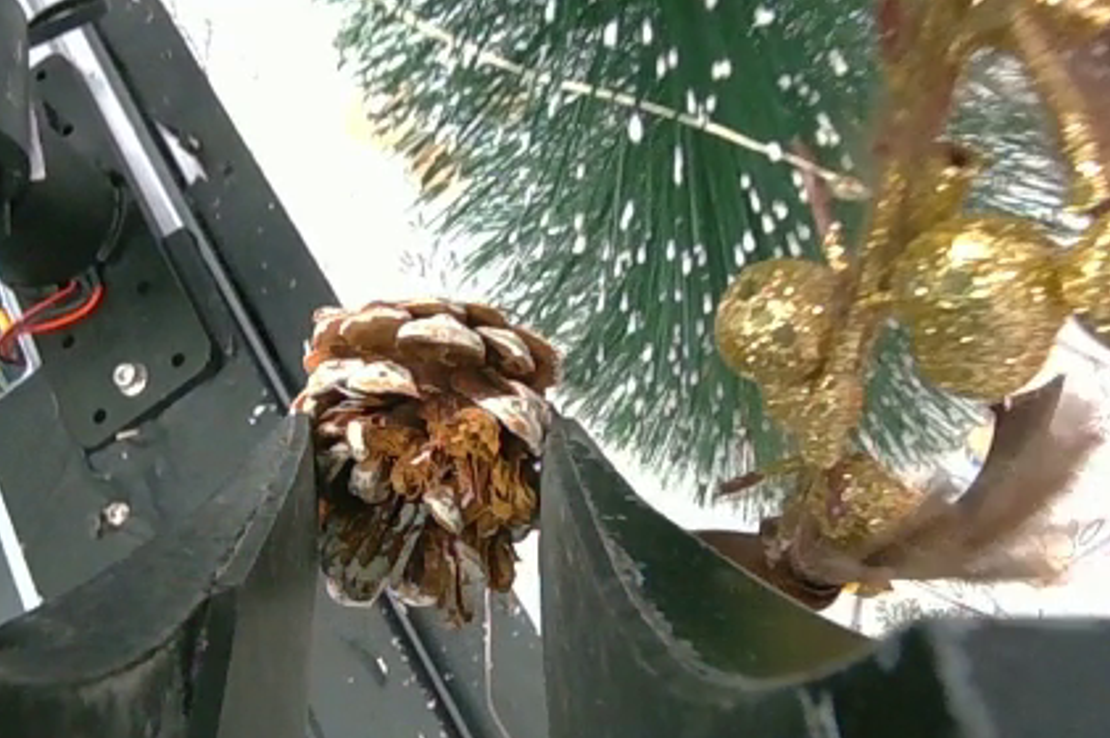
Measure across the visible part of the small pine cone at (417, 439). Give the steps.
True size: about 4.1 cm
Edges: (394, 594), (439, 300)
Size in the image = sqrt((439 - 394)^2 + (594 - 300)^2) = 297 px
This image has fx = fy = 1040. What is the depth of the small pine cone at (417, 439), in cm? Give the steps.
Depth = focal length * true size / size in the image = 1040 * 4.1 / 297 = 14.4 cm
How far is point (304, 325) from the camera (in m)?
0.422
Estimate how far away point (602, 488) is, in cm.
11.0
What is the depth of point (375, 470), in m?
0.131
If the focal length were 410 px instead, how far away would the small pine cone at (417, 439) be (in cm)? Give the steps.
Depth = focal length * true size / size in the image = 410 * 4.1 / 297 = 5.7 cm
